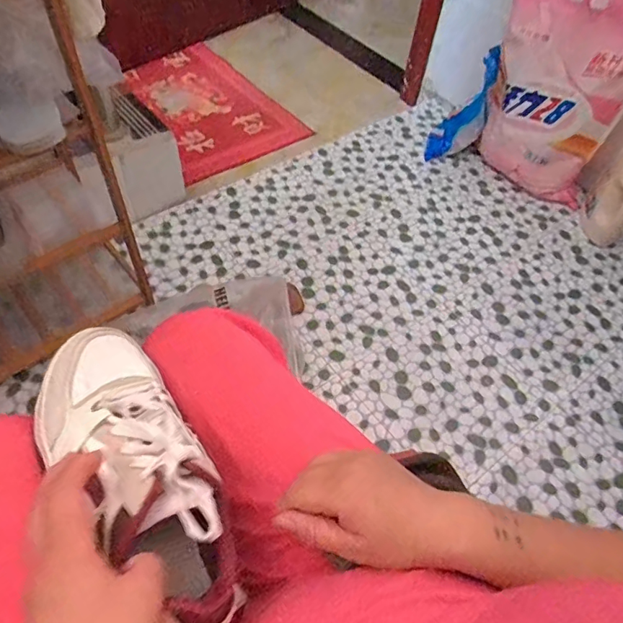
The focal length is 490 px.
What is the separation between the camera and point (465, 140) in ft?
4.643

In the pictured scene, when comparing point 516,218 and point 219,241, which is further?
point 516,218

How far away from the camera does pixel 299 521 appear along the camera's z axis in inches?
13.57

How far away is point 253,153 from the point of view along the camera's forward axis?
1.587m

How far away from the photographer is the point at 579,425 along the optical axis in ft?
3.083

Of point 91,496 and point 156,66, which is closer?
point 91,496

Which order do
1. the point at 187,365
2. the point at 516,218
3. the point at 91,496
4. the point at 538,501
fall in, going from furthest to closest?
the point at 516,218, the point at 538,501, the point at 187,365, the point at 91,496

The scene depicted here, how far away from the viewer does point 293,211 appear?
1.253 meters

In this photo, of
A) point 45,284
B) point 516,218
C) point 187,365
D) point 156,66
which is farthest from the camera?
point 156,66

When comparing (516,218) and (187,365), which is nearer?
(187,365)

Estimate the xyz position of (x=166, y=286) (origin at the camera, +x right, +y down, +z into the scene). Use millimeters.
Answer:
(-315, -54, 1070)

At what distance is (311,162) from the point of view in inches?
54.71

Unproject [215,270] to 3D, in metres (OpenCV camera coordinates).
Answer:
(-0.216, -0.093, 1.107)

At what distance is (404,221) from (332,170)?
0.266 metres

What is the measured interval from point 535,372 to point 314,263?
526 mm

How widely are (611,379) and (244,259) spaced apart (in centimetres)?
82.2

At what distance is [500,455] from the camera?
0.886m

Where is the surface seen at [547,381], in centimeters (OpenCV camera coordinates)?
(48.1, 14.3, 100.3)

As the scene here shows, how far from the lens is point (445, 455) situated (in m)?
0.881

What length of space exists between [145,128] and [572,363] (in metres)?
1.067

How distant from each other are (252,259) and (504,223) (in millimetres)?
659

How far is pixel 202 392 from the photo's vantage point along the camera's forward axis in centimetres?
43.8

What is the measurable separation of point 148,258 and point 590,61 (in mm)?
1087
